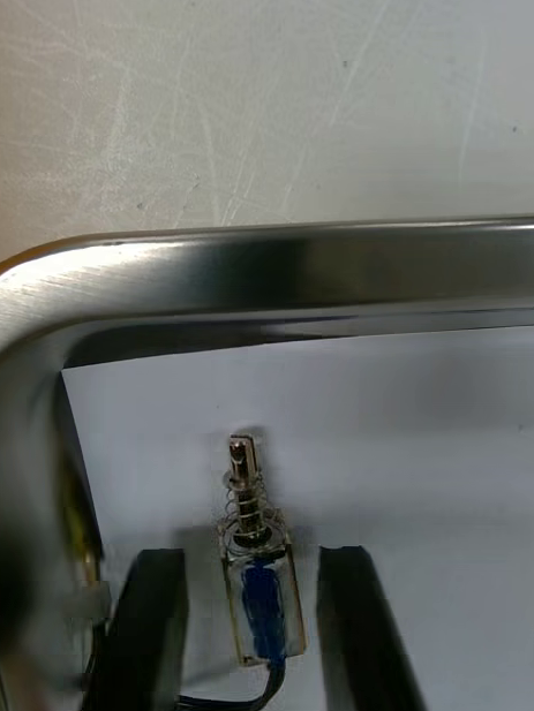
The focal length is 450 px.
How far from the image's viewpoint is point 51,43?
0.273 ft

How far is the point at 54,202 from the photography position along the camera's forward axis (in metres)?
0.090

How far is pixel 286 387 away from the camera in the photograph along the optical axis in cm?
10.0

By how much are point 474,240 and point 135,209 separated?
64 millimetres

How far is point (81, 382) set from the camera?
94mm

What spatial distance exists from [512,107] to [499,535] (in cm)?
9.9

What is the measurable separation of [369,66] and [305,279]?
0.053m

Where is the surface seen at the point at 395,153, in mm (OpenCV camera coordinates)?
(26, -42, 93)

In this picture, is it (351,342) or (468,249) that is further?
(351,342)

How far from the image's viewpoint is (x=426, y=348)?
0.332ft

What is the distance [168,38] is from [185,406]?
7.3 centimetres

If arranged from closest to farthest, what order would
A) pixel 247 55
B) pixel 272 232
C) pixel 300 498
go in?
pixel 272 232 → pixel 247 55 → pixel 300 498

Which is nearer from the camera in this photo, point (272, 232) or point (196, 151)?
point (272, 232)

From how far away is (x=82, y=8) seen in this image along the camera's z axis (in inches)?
3.24

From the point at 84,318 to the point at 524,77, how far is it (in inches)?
3.85

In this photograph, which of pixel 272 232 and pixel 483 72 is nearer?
pixel 272 232

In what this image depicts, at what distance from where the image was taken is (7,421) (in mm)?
80

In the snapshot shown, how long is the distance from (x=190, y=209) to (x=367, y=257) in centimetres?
4.3

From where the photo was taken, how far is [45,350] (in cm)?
7.6

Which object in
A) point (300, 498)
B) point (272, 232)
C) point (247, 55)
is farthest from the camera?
point (300, 498)

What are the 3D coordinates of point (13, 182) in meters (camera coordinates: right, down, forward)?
(-0.051, -0.035, 0.089)

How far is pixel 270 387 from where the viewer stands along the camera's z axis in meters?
0.100

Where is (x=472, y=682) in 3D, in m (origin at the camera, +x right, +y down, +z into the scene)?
(0.057, 0.091, 0.127)
